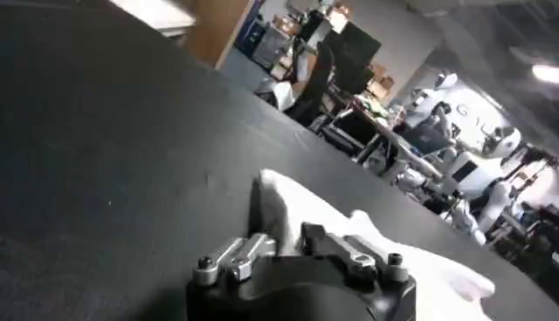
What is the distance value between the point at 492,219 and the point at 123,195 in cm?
210.0

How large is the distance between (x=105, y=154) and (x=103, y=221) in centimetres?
6.2

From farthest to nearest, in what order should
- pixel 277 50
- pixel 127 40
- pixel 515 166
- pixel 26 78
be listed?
pixel 277 50, pixel 515 166, pixel 127 40, pixel 26 78

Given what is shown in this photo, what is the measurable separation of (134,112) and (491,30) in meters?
7.703

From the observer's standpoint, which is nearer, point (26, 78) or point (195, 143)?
point (26, 78)

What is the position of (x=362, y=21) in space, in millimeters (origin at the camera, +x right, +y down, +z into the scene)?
(1986, -3279, 6738)

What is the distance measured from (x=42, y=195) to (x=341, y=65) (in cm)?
235.6

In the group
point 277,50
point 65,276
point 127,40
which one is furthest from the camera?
point 277,50

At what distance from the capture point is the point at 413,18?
251.20 inches

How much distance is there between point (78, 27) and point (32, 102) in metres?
0.192

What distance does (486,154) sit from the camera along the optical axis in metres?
1.879

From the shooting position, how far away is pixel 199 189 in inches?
9.45

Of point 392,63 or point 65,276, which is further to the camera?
point 392,63

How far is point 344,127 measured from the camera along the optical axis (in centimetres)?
411.7

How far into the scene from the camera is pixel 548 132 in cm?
587.7

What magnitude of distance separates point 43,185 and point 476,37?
775.5cm

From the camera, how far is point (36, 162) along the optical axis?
168 millimetres

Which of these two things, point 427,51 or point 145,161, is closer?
point 145,161

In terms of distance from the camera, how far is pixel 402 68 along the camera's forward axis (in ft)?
22.017

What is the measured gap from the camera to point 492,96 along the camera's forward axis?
6144mm

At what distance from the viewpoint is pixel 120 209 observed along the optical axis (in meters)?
0.180

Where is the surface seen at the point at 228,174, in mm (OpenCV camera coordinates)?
(-48, 14, 285)

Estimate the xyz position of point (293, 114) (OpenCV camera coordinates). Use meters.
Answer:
(0.101, -0.285, 1.779)
